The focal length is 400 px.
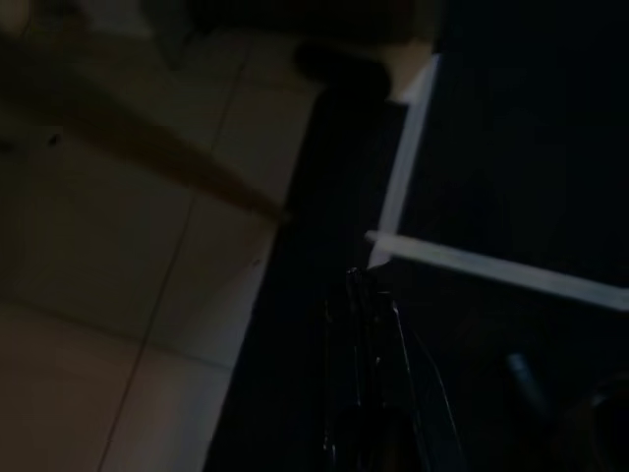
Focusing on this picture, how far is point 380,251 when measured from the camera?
467 millimetres

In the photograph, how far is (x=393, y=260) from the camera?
461 mm

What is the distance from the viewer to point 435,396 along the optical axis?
0.226 ft

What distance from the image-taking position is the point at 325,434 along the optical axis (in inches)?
2.56

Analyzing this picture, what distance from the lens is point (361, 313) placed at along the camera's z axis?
0.083 meters

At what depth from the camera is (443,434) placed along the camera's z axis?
0.064m

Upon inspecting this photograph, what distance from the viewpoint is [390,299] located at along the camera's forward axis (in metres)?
0.087
